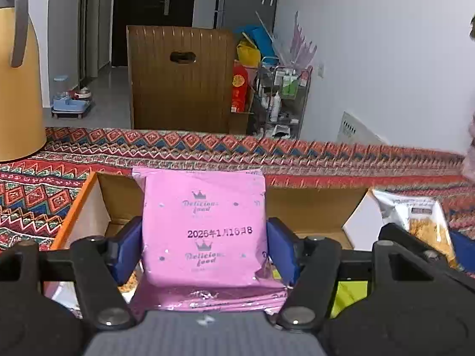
To fit around the pink packet seen at (203, 225), the fingers should spread 5.6 cm.
distance from the pink packet seen at (203, 225) to the yellow thermos jug seen at (1, 44) is roughly 42.5 cm
